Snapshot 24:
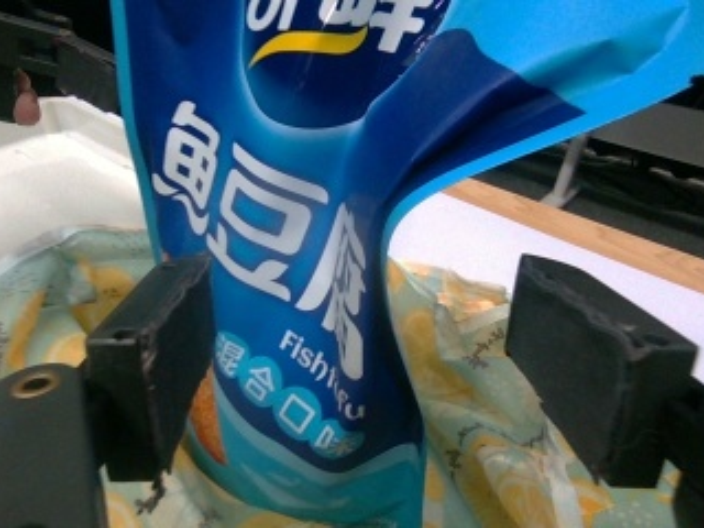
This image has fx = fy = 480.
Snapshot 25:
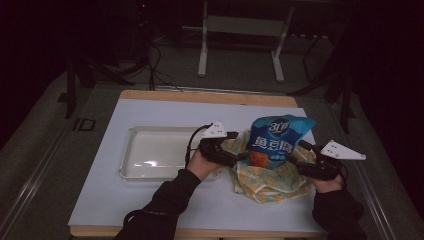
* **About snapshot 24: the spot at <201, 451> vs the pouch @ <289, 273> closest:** pouch @ <289, 273>
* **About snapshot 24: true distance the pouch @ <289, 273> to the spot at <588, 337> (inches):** 3.1
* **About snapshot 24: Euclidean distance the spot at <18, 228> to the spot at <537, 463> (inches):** 15.7
